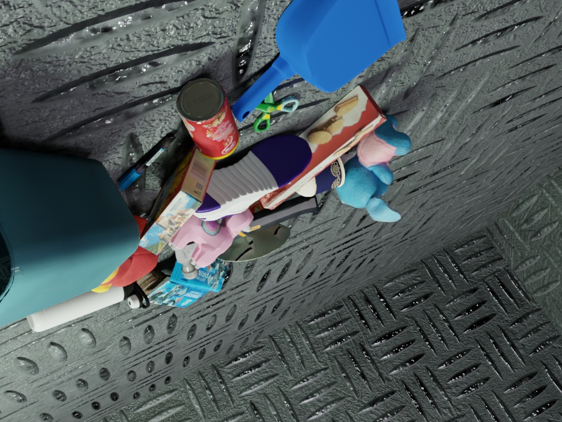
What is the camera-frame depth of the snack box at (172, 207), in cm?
88.2
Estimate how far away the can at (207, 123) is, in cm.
79.3
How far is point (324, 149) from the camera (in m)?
1.028
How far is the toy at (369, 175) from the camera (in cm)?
113.6
